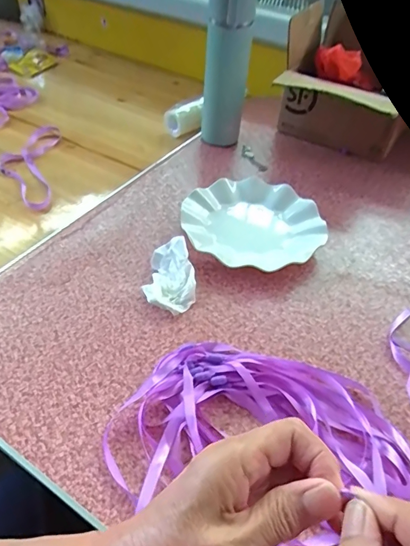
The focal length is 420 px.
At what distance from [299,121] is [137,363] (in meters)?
0.529

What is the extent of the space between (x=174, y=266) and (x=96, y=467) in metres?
0.239

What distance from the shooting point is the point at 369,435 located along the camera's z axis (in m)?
0.372

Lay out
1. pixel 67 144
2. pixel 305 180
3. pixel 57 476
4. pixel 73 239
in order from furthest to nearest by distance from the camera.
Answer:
pixel 67 144
pixel 305 180
pixel 73 239
pixel 57 476

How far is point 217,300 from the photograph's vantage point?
1.599 feet

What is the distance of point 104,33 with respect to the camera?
1040mm

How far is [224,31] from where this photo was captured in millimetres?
610

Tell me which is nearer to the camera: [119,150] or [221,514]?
[221,514]

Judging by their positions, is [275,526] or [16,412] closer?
[275,526]

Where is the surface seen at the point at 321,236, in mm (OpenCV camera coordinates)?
(147, -45, 542)

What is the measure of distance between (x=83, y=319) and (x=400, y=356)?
34.3cm

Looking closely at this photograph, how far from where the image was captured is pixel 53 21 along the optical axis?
106.7cm

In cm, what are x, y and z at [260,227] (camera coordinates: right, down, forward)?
(7.4, -6.0, 57.1)

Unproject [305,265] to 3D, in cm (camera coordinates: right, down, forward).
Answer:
(12.6, -0.9, 53.6)

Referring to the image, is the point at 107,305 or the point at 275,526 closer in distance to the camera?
the point at 275,526

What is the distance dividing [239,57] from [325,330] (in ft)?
1.407

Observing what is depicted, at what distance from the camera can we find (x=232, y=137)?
2.395ft

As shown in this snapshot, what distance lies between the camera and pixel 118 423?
37.3cm

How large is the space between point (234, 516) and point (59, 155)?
2.225 ft

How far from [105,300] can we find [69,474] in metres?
0.193

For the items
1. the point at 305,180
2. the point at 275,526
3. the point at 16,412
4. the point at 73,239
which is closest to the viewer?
the point at 275,526

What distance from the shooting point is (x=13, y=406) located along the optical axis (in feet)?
1.242

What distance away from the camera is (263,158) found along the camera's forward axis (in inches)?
28.30
